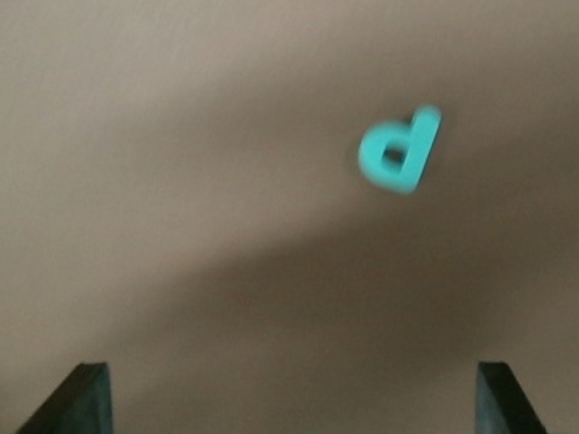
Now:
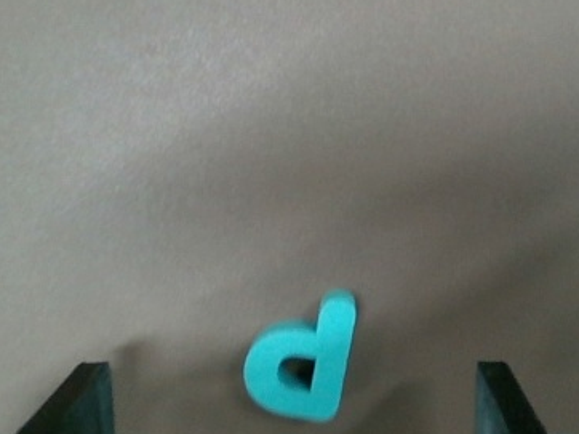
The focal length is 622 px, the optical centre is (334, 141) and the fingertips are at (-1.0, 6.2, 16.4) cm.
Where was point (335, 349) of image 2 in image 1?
[422, 143]
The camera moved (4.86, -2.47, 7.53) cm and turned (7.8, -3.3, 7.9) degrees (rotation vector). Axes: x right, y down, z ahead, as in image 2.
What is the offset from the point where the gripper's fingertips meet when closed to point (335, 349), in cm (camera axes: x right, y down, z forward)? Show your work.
Same point in image 1: (422, 143)
Lens distortion: small
Corrected for the turn = (422, 143) rotated by (-7.8, 3.3, -7.9) degrees = (465, 214)
Parallax in y = 214 − 349 = -135 px
Pixels from centre = 214 − 141 = 73 px
Depth = (focal length × move down − pixels from centre × move ahead) / parallax = (622 × (-2.47) − 73 × 7.53) / (-135) = (-1536.34 − 549.69) / (-135) = -2086.03 / (-135) = 15.5 cm
Right of the camera = (x − centre x) × depth / focal length = (335 − 334) × 15.5 / 622 = 0.0 cm
Down from the camera = (y − centre y) × depth / focal length = (349 − 141) × 15.5 / 622 = 5.2 cm
From the fingertips = (right, down, depth) − fingertips = (0.0, 5.2, 15.5) − (-1.0, 6.2, 16.4) = (1.0, -1.0, -0.9) cm
Between the fingers? maybe
